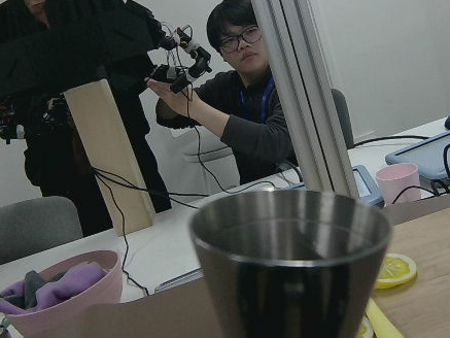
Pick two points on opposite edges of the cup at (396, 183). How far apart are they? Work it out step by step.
Actual size ~ 6.6 cm
Edge pixels: (379, 186), (418, 180)
Size in the image = sqrt((418 - 379)**2 + (186 - 180)**2) = 39 px
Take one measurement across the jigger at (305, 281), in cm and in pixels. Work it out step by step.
Actual size ~ 3.8 cm
Edge pixels: (206, 281), (374, 281)
Size in the image = 374 - 206 = 168 px
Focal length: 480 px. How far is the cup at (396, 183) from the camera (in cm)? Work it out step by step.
Distance from the camera = focal length * actual size / size in the image = 480 * 6.6 / 39 = 81.2 cm
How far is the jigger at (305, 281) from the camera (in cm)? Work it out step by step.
Distance from the camera = focal length * actual size / size in the image = 480 * 3.8 / 168 = 10.9 cm
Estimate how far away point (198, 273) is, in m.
0.839
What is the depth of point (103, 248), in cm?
118.0
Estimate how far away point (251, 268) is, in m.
0.099
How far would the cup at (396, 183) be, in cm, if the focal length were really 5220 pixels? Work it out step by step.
Distance from the camera = focal length * actual size / size in the image = 5220 * 6.6 / 39 = 883.4 cm
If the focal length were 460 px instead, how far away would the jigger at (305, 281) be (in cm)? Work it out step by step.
Distance from the camera = focal length * actual size / size in the image = 460 * 3.8 / 168 = 10.4 cm
